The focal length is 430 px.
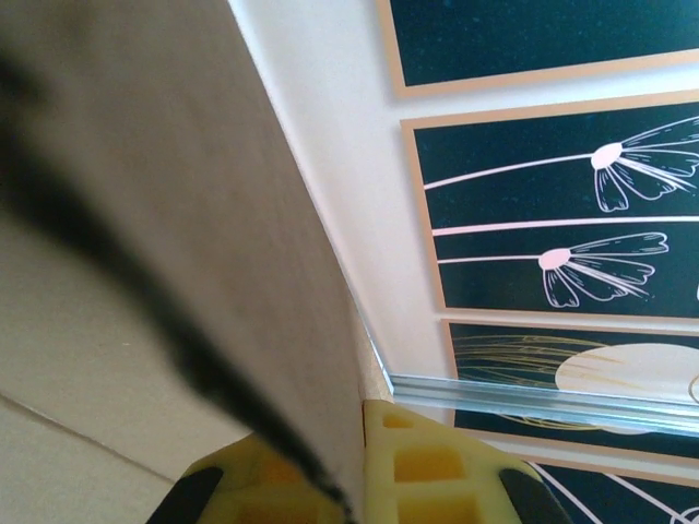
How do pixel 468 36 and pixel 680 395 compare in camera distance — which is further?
pixel 680 395

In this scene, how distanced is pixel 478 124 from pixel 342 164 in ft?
0.460

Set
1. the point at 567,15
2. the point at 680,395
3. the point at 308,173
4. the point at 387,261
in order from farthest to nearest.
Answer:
the point at 680,395
the point at 387,261
the point at 308,173
the point at 567,15

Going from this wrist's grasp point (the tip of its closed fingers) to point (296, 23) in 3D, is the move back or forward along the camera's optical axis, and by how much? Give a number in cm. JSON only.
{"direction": "forward", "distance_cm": 24.7}

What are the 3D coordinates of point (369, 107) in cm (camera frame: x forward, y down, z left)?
(38.8, -14.1, -2.0)

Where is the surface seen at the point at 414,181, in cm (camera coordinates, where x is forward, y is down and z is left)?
(44.7, -8.6, -6.9)

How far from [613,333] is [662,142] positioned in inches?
12.62

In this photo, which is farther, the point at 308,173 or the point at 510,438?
the point at 510,438

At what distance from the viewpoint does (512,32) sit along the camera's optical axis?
1.029 feet

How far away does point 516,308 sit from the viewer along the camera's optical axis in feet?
1.931

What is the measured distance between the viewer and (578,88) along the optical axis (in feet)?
1.104

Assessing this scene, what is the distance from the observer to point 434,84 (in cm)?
35.9

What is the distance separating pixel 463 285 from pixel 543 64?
30.5 centimetres

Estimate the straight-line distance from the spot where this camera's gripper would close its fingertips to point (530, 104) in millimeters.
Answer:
344

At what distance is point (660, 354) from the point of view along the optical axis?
23.62 inches

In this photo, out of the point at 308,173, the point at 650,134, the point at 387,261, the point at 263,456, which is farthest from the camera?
the point at 387,261

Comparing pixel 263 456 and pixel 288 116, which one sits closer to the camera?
pixel 263 456

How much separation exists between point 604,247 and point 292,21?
0.386 m

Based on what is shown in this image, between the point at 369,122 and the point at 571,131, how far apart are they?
175mm

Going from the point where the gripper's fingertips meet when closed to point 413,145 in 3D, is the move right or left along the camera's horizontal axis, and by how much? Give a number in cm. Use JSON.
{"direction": "right", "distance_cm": 6.2}

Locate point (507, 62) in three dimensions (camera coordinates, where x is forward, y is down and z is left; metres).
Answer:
(0.332, -0.156, -0.124)

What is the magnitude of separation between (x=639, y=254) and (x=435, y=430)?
1.604 feet

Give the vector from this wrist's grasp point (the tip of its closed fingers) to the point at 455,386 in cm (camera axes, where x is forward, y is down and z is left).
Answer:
(72.2, 19.8, -20.4)

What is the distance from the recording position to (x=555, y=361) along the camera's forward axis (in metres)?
0.681

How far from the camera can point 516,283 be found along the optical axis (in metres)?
0.545

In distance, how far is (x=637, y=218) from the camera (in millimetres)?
423

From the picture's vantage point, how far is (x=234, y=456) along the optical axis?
0.068 m
